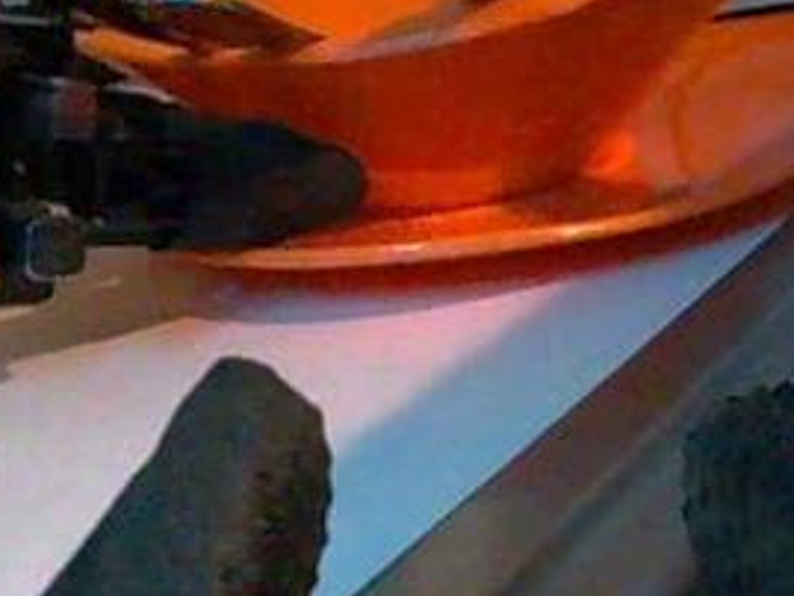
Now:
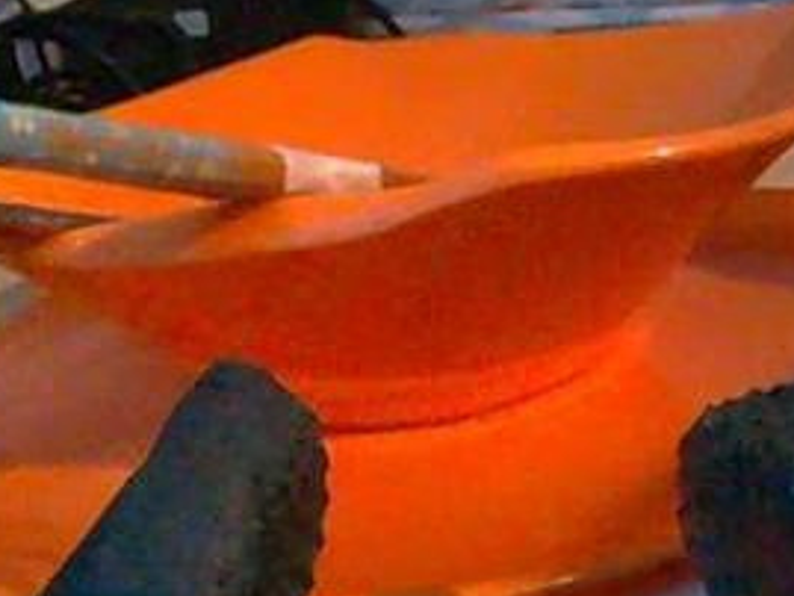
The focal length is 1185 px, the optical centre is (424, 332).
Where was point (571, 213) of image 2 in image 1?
moved
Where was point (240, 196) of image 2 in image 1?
moved
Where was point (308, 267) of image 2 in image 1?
moved
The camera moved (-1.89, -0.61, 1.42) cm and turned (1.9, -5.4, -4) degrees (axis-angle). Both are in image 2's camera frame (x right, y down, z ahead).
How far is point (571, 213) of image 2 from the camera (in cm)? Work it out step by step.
Same point in image 1: it moved, so can't triangulate
Depth by eye ≈ 16.8 cm
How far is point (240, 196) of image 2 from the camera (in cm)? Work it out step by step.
Same point in image 1: it moved, so can't triangulate
Depth by eye ≈ 18.2 cm
